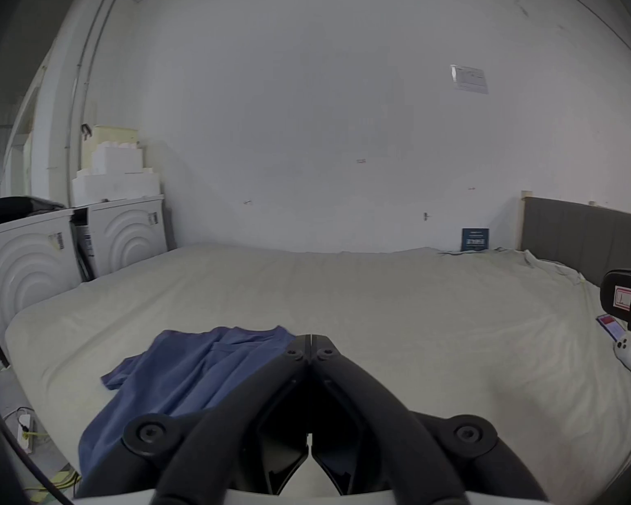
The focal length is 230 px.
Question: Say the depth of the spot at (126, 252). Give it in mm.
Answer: Looks like 993mm.

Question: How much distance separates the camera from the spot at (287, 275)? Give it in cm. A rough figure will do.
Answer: 86cm or so.

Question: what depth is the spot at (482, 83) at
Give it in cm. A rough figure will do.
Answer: About 83cm from the camera.

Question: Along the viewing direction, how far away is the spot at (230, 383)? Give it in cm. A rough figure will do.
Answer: Roughly 32cm.

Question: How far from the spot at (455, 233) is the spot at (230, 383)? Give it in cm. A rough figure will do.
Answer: 123cm

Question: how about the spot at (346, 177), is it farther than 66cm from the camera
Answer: yep

